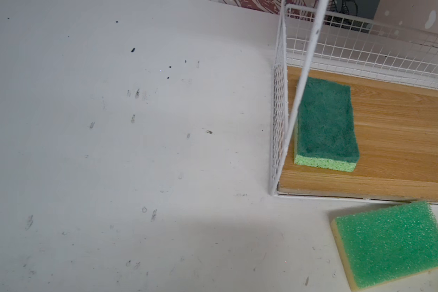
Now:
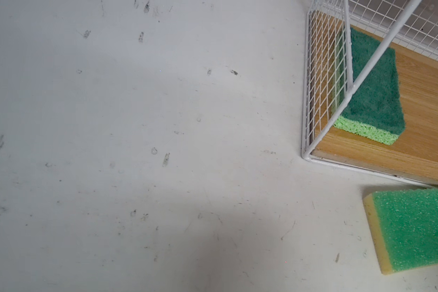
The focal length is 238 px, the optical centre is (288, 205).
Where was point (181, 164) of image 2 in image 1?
[166, 217]
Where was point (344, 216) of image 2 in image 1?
[313, 242]
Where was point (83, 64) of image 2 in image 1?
[89, 149]
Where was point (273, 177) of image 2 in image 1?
[245, 216]
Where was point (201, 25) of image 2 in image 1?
[181, 98]
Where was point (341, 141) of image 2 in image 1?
[303, 176]
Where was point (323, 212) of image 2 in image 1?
[292, 241]
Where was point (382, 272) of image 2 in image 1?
[351, 290]
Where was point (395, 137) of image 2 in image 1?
[353, 165]
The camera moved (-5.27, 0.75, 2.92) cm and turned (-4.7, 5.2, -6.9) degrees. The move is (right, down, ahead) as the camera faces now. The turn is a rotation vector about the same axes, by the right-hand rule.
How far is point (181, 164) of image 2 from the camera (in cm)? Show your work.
Match in image 1: (166, 217)
Lens distortion: small
With the camera's turn undone = (166, 217) rotated by (4.7, -5.2, 6.9) degrees = (138, 181)
Parallax in x = 138 - 181 = -43 px
Pixels from centre = 138 - 288 = -150 px
Depth = (focal length · move right - pixels from centre · move ahead) / parallax = (238 · (-5.27) - (-150) · 2.92) / (-43) = (-1254.26 - (-438)) / (-43) = -816.26 / (-43) = 19.0 cm
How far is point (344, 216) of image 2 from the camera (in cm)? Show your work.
Match in image 1: (313, 242)
Lens distortion: small
With the camera's turn undone = (313, 242) rotated by (4.7, -5.2, 6.9) degrees = (288, 224)
Parallax in x = 288 - 344 = -56 px
Pixels from centre = 288 - 288 = 0 px
Depth = (focal length · move right - pixels from centre · move ahead) / parallax = (238 · (-5.27) - 0 · 2.92) / (-56) = (-1254.26 - 0) / (-56) = -1254.26 / (-56) = 22.4 cm
